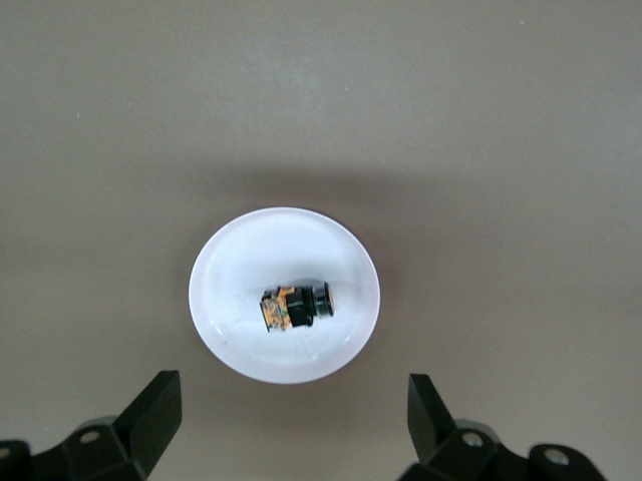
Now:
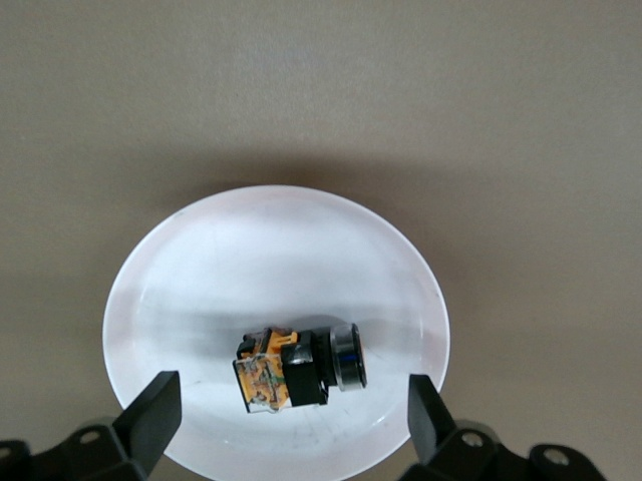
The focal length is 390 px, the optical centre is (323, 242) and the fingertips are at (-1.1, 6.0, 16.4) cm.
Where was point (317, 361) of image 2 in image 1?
[306, 303]
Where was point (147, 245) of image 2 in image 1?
[212, 241]
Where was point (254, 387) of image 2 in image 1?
[271, 317]
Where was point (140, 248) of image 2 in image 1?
[209, 243]
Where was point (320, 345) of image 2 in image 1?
[307, 293]
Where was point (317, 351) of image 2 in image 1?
[305, 297]
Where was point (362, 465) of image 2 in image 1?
[336, 365]
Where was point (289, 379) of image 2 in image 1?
[290, 312]
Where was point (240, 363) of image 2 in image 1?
[263, 303]
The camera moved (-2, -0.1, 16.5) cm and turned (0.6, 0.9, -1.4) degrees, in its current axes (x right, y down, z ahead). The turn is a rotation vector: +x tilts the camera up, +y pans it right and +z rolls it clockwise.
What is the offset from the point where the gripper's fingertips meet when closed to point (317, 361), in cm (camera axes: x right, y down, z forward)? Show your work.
Same point in image 1: (306, 303)
Lens distortion: small
Without the rotation = (306, 303) rotated by (-0.6, -0.9, 1.4) degrees = (298, 307)
Parallax in y = 307 - 361 = -54 px
Pixels from centre = 307 - 242 = 65 px
Depth = (focal length · move down - pixels from centre · move ahead) / parallax = (390 · (-0.1) - 65 · 16.5) / (-54) = (-39 - 1072.5) / (-54) = -1111.5 / (-54) = 20.6 cm
Right of the camera = (x - centre x) · depth / focal length = (317 - 323) · 20.6 / 390 = -0.3 cm
Down from the camera = (y - centre y) · depth / focal length = (361 - 242) · 20.6 / 390 = 6.3 cm
Offset = (right, down, depth) - fingertips = (-0.3, 6.3, 20.6) - (-1.1, 6.0, 16.4) = (0.8, 0.3, 4.2) cm
Would the fingertips close on that exact spot? no
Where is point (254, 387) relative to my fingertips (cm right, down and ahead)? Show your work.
Same point in image 1: (271, 317)
Lens distortion: small
Without the rotation = (271, 317) rotated by (-0.6, -0.9, 1.4) degrees = (263, 320)
Parallax in y = 320 - 387 = -67 px
Pixels from centre = 320 - 242 = 78 px
Depth = (focal length · move down - pixels from centre · move ahead) / parallax = (390 · (-0.1) - 78 · 16.5) / (-67) = (-39 - 1287) / (-67) = -1326 / (-67) = 19.8 cm
Right of the camera = (x - centre x) · depth / focal length = (254 - 323) · 19.8 / 390 = -3.5 cm
Down from the camera = (y - centre y) · depth / focal length = (387 - 242) · 19.8 / 390 = 7.4 cm
Offset = (right, down, depth) - fingertips = (-3.5, 7.4, 19.8) - (-1.1, 6.0, 16.4) = (-2.4, 1.4, 3.4) cm
Would the fingertips close on that exact spot? no
